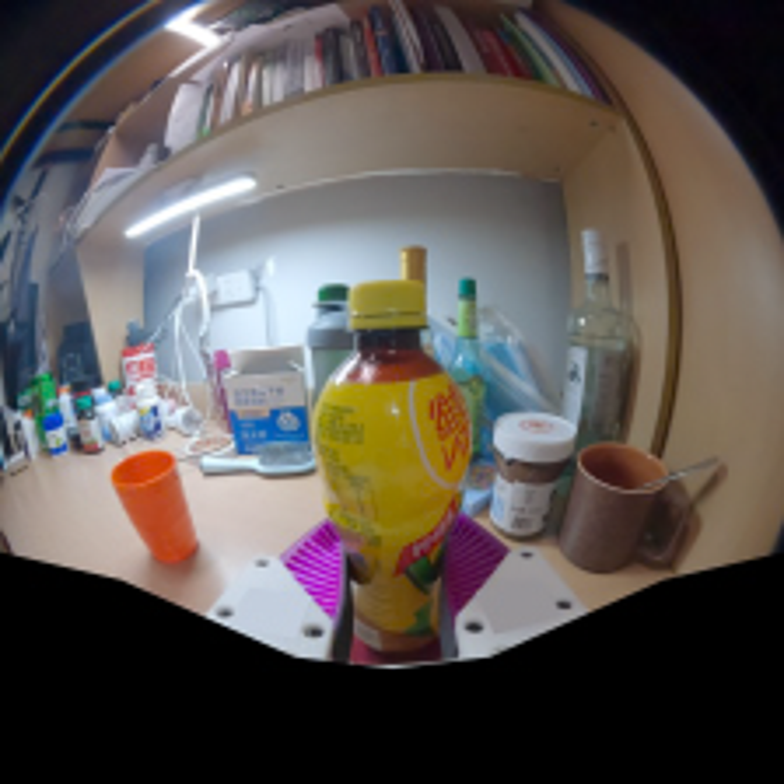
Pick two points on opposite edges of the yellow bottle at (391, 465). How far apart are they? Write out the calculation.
True size ≈ 4.9 cm
Endpoints: (320, 465), (467, 465)
Apparent size = 467 - 320 = 147 px
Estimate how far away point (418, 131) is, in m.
0.29
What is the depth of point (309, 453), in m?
0.42
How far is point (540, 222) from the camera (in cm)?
50.8
